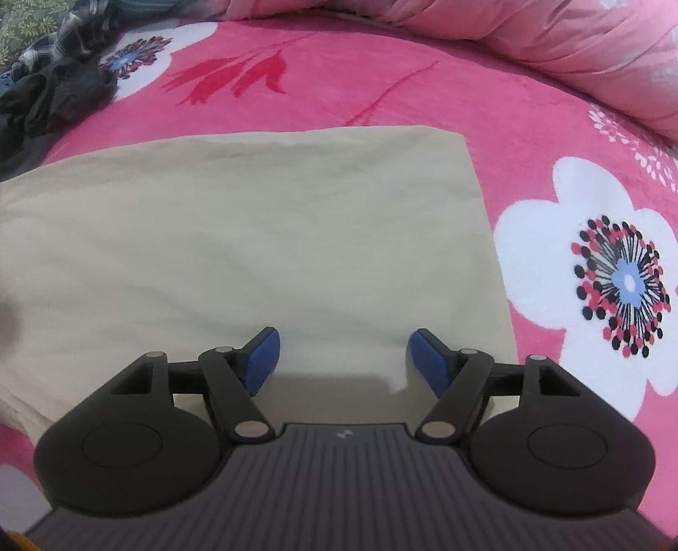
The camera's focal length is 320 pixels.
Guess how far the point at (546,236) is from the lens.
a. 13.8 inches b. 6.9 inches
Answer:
b.
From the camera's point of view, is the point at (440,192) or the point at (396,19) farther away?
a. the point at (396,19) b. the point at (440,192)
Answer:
a.
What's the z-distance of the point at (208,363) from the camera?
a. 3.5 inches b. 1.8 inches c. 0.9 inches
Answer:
a.
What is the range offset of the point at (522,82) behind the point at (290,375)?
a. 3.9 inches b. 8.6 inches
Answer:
a.
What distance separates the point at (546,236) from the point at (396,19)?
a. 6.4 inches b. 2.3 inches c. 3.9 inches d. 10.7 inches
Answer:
d.
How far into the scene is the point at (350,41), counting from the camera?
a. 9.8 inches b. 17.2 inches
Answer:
a.
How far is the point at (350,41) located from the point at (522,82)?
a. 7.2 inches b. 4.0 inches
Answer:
a.
